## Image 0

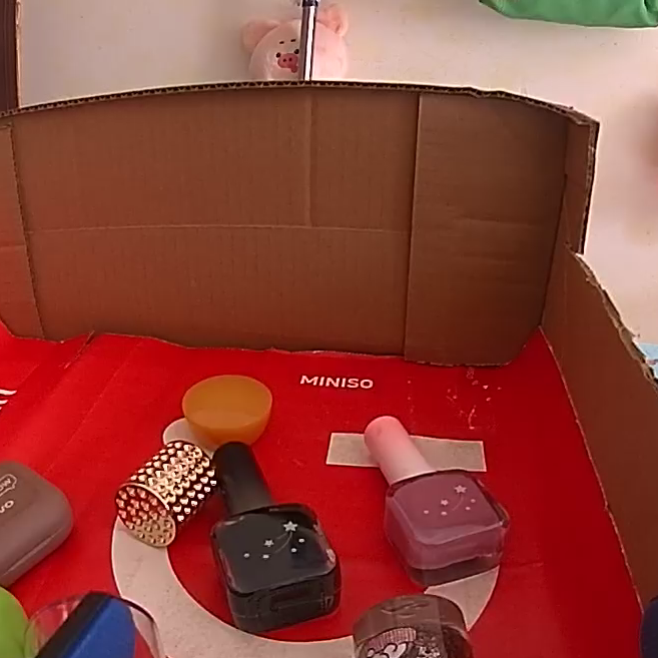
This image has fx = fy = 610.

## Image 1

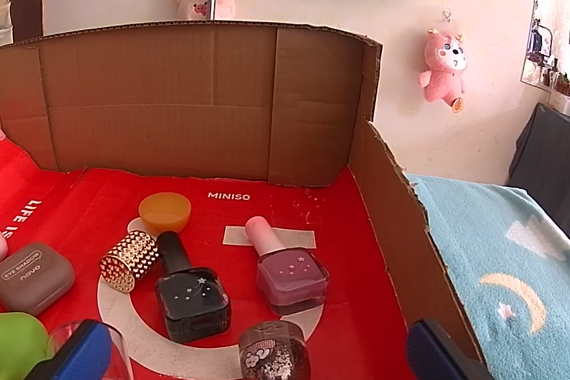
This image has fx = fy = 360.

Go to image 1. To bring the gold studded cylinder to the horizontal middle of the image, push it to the right.
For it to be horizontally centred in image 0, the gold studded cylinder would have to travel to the right.
